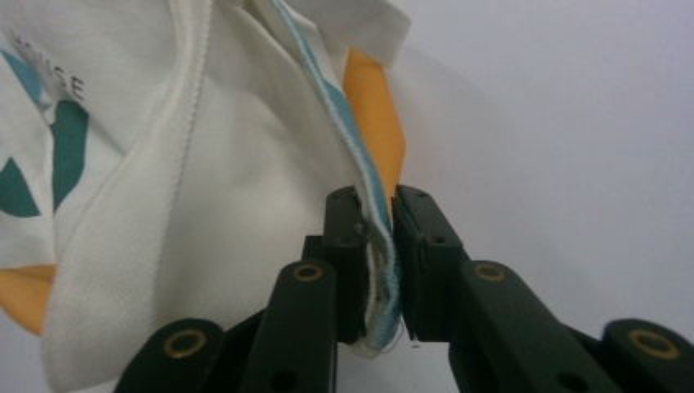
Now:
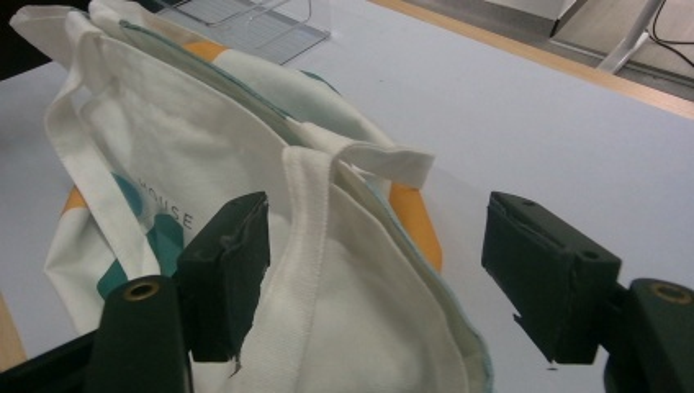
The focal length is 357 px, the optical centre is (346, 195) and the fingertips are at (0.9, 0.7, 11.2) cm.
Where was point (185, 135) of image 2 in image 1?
out of view
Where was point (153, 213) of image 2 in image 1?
[56, 97]
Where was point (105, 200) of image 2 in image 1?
out of view
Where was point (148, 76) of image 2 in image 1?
out of view
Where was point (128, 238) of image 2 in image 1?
[22, 127]
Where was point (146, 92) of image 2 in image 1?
out of view
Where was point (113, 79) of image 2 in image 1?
out of view
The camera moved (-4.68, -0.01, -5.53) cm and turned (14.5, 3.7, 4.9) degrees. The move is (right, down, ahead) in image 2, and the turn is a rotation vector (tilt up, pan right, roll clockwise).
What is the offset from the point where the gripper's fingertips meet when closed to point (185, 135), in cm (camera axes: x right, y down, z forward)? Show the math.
In image 1: out of view, so can't triangulate
Depth by eye ≈ 19.7 cm
Right of the camera = (x − centre x) × depth / focal length = (185 − 346) × 19.7 / 357 = -8.9 cm
Down from the camera = (y − centre y) × depth / focal length = (135 − 195) × 19.7 / 357 = -3.3 cm
From the fingertips = (right, down, depth) − fingertips = (-8.9, -3.3, 19.7) − (0.9, 0.7, 11.2) = (-9.8, -4.0, 8.5) cm
Would the fingertips close on that exact spot? no
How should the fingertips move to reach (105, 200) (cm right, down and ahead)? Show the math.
In image 1: out of view, so can't triangulate
Depth by eye ≈ 25.5 cm
Right of the camera ≈ -17.4 cm
Down from the camera ≈ 0.3 cm
From the fingertips = (right, down, depth) − fingertips = (-17.4, 0.3, 25.5) − (0.9, 0.7, 11.2) = (-18.3, -0.4, 14.3) cm
Would the fingertips close on that exact spot? no
